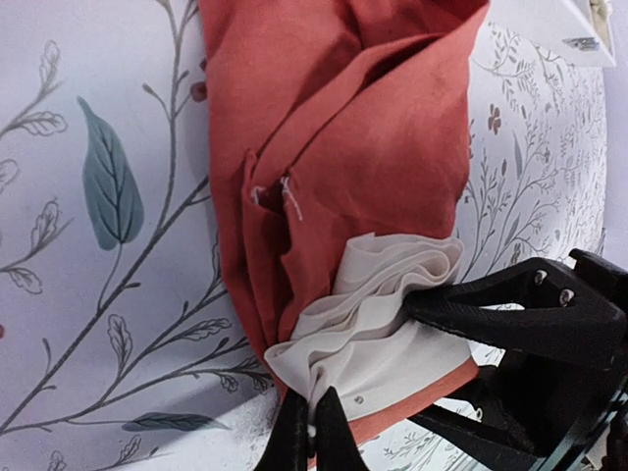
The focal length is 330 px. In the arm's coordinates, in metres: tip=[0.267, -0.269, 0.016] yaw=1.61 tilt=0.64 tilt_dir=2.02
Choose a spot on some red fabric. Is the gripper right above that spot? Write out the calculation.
Red fabric: pixel (339, 95)
Where the gripper would land: (288, 377)
Error right in the image ≈ 0.006 m
Error up in the image ≈ 0.087 m
Image right, in the arm's axes = (cos(yaw), sin(yaw)) = (cos(1.61), sin(1.61)) = (-0.039, 0.999)
Image up, in the arm's axes = (-sin(yaw), cos(yaw)) = (-0.999, -0.039)
Move = error right × image right + error up × image up = 0.006 × (-0.039, 0.999) + 0.087 × (-0.999, -0.039) = (-0.087, 0.003) m
Target = tip + move = (0.267, -0.269) + (-0.087, 0.003) = (0.180, -0.266) m
Distance to move = √((-0.087)² + 0.003²) = 0.087 m
Lined up (within 0.02 m)? 0.087 ≥ 0.02, so no
